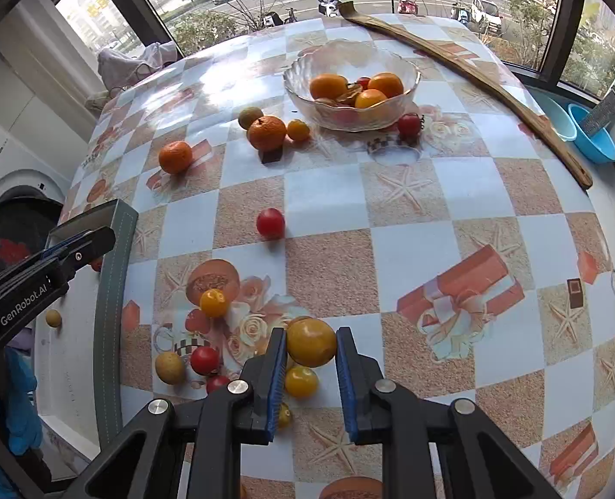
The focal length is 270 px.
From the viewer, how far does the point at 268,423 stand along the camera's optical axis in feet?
0.200

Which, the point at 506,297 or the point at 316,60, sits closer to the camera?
the point at 506,297

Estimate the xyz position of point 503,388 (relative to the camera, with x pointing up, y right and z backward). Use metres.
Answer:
(-0.096, 0.140, -0.131)

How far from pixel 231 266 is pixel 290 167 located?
0.336ft

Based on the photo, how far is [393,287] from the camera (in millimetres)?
177

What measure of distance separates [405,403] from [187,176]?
0.932 ft

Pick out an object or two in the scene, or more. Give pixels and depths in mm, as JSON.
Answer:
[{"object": "yellow tomato", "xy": [311, 341], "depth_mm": 103}]

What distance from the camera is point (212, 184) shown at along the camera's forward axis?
0.811 feet

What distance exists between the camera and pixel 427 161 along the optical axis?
0.681 ft

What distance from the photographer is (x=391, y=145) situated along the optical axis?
0.220 meters

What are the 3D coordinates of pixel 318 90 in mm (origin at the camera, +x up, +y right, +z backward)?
(159, 10, -230)

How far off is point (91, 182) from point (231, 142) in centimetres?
28.7

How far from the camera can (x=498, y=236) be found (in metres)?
0.171

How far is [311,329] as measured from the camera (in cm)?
10.6

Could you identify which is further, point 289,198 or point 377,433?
point 289,198

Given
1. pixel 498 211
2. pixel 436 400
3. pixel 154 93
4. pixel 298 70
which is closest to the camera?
pixel 436 400

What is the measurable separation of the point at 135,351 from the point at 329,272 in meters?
0.198

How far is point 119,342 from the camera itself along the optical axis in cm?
20.8
